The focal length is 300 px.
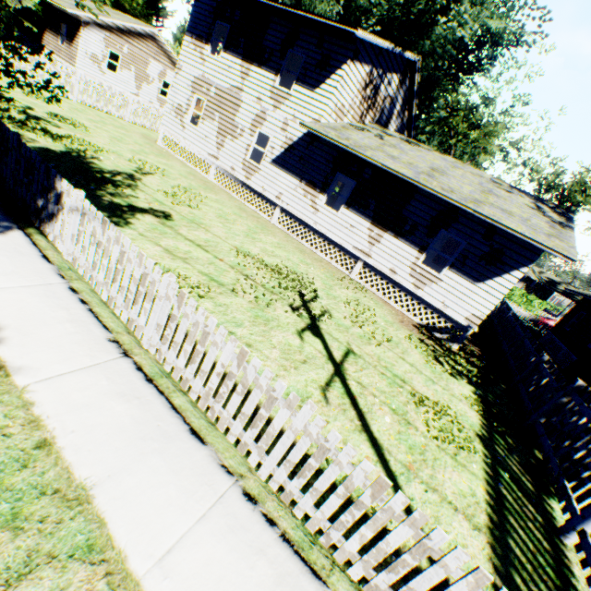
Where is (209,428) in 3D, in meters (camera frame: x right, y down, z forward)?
(-1.09, 1.68, 3.71)

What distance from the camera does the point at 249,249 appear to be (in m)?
10.3

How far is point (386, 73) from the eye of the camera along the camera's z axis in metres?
14.8

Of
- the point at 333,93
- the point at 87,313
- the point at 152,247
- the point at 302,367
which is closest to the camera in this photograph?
the point at 87,313

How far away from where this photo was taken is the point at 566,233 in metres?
10.4

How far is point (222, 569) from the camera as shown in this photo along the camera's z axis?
2.63 meters

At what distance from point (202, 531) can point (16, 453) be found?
1.82 m

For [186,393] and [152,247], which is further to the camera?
[152,247]

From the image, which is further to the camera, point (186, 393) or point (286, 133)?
point (286, 133)

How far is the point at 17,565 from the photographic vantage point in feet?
6.95

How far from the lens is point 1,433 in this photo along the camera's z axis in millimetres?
2707

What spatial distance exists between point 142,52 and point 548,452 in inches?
1463

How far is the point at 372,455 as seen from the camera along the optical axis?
479 cm

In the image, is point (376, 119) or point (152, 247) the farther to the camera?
point (376, 119)

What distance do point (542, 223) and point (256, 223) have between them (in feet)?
36.4

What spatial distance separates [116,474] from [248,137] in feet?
51.3

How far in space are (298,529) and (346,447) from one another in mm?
1176

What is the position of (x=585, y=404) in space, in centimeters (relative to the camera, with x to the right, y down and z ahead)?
(701, 262, 714)

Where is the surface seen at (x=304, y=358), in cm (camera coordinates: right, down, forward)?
(18, 133, 621)

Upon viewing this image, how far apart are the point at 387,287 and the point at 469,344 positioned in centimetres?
447

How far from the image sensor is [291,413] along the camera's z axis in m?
3.25

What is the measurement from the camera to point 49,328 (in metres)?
3.87

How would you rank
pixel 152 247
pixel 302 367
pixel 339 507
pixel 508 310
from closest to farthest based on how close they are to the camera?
pixel 339 507 < pixel 302 367 < pixel 152 247 < pixel 508 310
